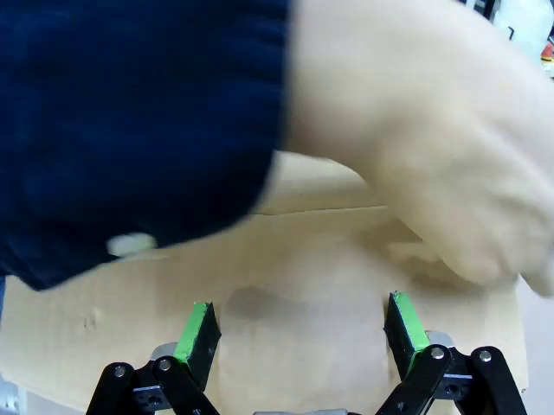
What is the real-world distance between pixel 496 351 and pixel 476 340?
5.9cm

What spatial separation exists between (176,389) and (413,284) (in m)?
0.126

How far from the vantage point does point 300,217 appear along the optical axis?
0.592 feet

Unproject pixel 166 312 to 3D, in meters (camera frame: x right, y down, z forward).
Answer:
(-0.061, 0.055, 0.160)

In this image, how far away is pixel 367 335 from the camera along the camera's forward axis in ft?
0.476

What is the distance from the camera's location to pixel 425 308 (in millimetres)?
145

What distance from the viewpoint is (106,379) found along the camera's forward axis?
0.276ft

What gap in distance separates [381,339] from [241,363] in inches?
2.80

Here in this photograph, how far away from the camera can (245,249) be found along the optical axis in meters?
0.175

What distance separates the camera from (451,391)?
0.282 ft

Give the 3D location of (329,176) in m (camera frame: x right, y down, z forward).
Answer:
(0.031, -0.021, 0.186)

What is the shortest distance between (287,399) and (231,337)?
4.3cm

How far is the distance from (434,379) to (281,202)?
12.8 cm

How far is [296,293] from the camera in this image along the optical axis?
160 mm

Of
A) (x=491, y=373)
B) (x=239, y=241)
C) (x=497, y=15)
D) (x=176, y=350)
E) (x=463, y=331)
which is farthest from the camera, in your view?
(x=497, y=15)

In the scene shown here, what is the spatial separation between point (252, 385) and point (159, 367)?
6.3cm

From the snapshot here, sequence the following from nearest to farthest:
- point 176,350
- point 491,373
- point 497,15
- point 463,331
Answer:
point 491,373
point 176,350
point 463,331
point 497,15

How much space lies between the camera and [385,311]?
150mm

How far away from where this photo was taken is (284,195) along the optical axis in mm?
185

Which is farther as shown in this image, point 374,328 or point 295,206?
point 295,206

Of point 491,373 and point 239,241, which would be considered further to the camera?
point 239,241

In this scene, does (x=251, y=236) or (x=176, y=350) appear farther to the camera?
(x=251, y=236)

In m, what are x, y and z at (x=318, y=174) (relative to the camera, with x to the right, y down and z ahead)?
(0.025, -0.023, 0.188)
